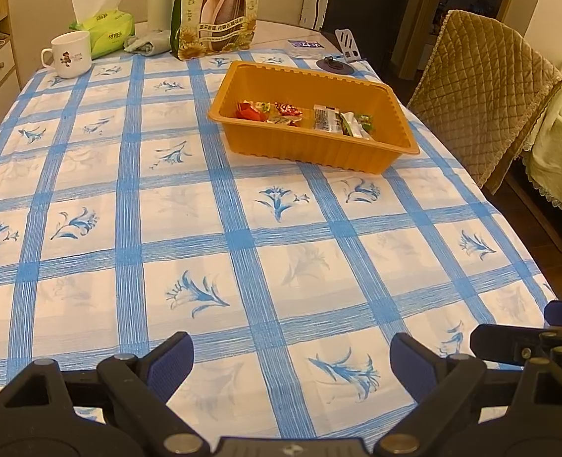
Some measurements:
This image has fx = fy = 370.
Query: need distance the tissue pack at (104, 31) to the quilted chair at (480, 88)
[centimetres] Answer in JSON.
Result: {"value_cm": 99.8}
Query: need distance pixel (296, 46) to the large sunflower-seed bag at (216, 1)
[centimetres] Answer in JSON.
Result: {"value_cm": 21.6}
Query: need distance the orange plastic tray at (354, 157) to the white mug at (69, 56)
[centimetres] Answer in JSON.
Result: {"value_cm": 58.6}
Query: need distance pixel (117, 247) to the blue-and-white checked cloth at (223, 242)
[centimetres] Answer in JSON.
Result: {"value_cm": 11.5}
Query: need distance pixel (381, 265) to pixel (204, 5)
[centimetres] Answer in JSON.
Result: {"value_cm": 61.6}
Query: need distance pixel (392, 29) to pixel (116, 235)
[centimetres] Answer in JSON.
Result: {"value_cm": 121.3}
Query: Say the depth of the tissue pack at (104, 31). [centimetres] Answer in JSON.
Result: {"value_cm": 68.3}
